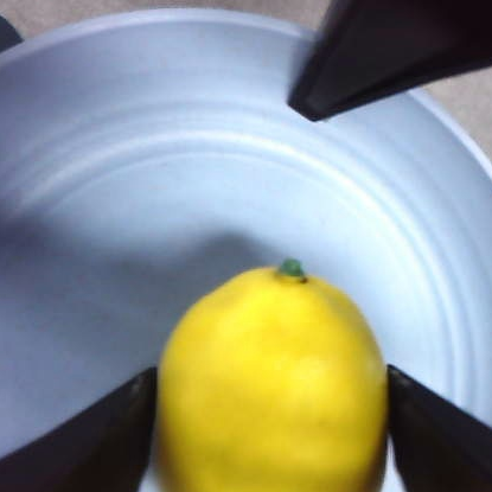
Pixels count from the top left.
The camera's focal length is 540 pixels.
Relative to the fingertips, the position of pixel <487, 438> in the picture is lower.
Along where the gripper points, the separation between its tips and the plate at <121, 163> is 70 mm.
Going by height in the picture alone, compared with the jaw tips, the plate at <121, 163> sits higher.
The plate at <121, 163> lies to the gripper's left.
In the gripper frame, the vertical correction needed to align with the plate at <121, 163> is 44 mm up.
